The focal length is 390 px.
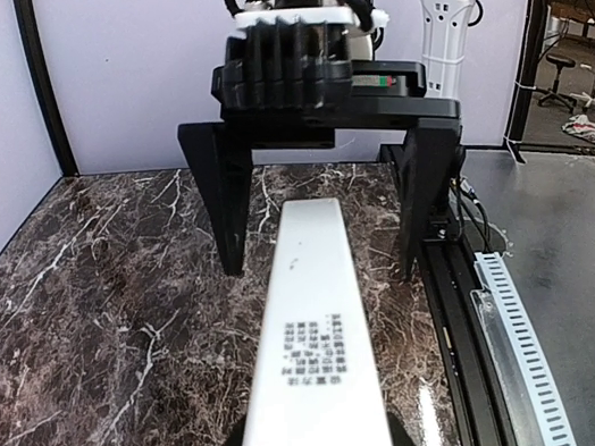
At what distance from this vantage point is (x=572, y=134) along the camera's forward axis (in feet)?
8.374

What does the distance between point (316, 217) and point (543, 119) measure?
11.199 feet

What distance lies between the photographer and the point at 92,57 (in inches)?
26.76

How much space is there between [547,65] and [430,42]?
4031 millimetres

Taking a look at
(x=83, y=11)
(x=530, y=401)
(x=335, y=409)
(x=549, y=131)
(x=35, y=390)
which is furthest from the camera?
(x=549, y=131)

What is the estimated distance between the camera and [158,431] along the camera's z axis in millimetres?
337

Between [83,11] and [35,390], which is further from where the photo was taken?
[83,11]

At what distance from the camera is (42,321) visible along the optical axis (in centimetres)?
44.8

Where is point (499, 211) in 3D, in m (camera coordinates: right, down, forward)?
(0.335, -0.019, 0.590)

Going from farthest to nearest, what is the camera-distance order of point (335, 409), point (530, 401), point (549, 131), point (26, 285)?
point (549, 131) → point (26, 285) → point (530, 401) → point (335, 409)

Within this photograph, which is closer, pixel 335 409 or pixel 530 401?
pixel 335 409

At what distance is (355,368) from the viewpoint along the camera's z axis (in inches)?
3.30

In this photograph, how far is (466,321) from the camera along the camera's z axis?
1.408ft

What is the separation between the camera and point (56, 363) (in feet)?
1.303

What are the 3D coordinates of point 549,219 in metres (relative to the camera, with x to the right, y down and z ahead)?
(0.426, -0.006, 0.566)

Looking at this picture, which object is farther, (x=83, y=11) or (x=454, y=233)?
(x=83, y=11)

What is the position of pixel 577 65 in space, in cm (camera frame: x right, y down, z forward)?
(314.9, -179.5, 335.8)

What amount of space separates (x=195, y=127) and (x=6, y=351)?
469mm

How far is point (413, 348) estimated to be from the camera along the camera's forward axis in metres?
0.405

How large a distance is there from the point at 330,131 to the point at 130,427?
34.9 cm

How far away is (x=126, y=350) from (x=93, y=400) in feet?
0.246

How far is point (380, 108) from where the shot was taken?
0.525ft

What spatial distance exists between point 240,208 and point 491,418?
0.325m
